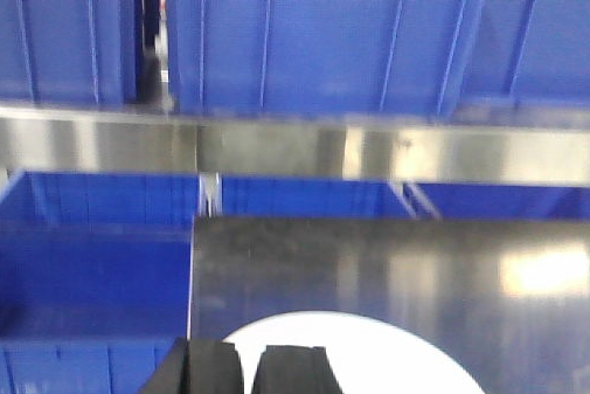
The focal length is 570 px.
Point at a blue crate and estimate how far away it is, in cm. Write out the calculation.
Pixel: (311, 57)
Edges: (169, 58), (469, 58)
Apparent size = 469 - 169 = 300 px
Real size ≈ 32.7 cm
Depth = focal length × real size / apparent size = 570 × 32.7 / 300 = 62.1 cm
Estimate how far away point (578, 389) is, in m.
0.404
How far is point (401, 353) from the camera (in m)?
0.425
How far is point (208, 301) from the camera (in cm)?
47.9
